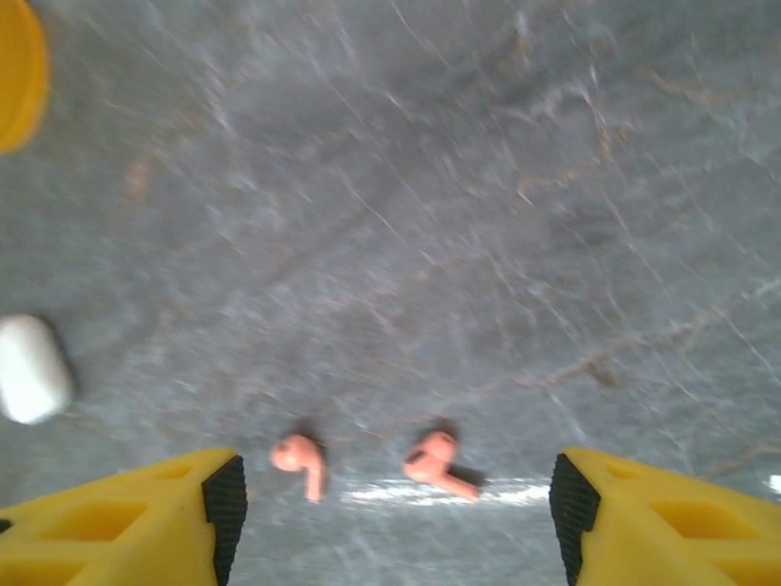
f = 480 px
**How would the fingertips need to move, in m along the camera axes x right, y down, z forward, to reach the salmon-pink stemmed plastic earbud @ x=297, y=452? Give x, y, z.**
(-0.044, 0.038, 0.119)

